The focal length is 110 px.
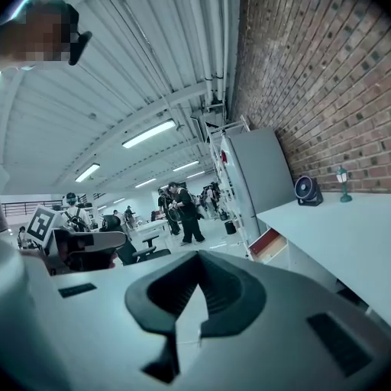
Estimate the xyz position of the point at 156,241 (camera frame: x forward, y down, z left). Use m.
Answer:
(2.423, 1.031, 0.878)

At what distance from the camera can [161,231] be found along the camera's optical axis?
6.541 ft

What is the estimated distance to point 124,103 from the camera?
4.901ft

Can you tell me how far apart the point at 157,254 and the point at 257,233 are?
1214mm

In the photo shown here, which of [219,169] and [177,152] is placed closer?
[219,169]

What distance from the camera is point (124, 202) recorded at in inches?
152.27

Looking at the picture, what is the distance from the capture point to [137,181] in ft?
12.843

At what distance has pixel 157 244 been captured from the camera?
2415 mm

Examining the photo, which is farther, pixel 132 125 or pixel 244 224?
pixel 132 125

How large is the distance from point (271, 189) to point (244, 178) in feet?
0.948

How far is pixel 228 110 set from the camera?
2.047m

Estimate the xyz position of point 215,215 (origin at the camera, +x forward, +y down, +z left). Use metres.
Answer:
(4.266, 0.761, -0.757)

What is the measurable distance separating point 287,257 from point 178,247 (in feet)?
7.560

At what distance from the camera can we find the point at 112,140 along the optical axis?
1.974m

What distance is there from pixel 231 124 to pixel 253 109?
0.394 m

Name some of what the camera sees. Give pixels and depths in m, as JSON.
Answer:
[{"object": "drawer", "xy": [268, 243], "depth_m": 0.791}]

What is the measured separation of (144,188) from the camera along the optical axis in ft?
12.505

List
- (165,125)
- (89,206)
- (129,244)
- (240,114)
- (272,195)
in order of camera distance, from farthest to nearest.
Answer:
(89,206) > (165,125) > (240,114) > (129,244) > (272,195)
